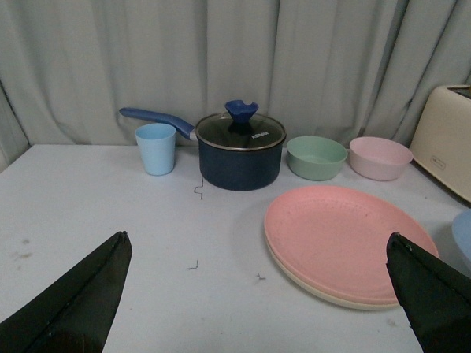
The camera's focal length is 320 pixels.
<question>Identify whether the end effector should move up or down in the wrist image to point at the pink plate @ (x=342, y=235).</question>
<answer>down</answer>
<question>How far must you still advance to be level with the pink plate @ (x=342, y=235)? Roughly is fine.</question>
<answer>0.27m</answer>
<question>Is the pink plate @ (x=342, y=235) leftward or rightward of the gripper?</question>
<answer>right</answer>
